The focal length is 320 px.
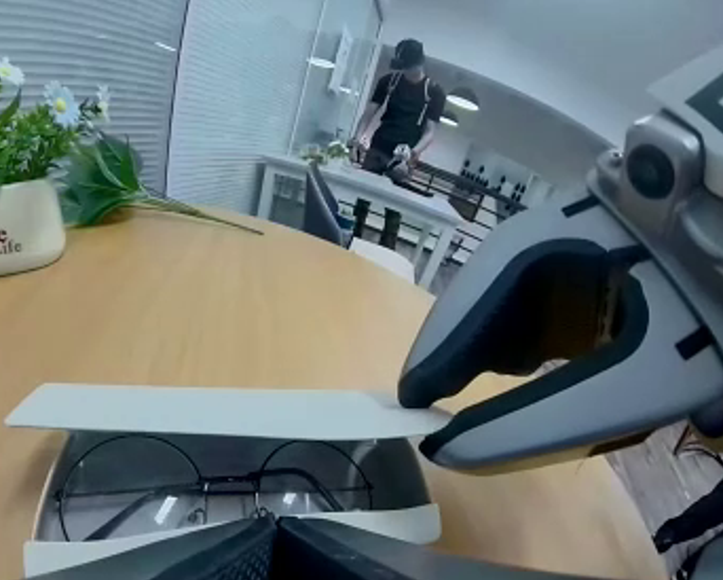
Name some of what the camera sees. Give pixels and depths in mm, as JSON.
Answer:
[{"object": "person", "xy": [402, 89], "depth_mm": 2279}]

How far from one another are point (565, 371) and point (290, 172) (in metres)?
1.692

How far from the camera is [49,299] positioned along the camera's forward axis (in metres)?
0.172

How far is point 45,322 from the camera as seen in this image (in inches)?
5.97

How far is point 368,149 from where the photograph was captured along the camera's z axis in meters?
2.406

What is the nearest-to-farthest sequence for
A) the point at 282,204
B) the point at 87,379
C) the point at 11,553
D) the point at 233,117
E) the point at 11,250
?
the point at 11,553 → the point at 87,379 → the point at 11,250 → the point at 233,117 → the point at 282,204

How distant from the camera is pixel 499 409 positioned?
10.2 cm

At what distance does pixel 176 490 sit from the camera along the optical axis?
9.4 centimetres

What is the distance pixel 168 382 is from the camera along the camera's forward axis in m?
0.153

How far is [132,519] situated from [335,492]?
0.090m

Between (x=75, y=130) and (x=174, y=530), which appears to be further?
(x=75, y=130)

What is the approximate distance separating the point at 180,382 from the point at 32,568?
0.122 m

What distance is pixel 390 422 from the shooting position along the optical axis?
0.386ft

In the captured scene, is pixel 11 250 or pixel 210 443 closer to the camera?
pixel 210 443

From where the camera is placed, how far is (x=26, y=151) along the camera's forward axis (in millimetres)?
169

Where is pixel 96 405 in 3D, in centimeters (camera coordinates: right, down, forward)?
(-10.3, 4.2, 9.1)

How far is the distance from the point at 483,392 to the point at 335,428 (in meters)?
0.212

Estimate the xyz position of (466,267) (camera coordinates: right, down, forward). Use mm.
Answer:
(47, -11, 148)
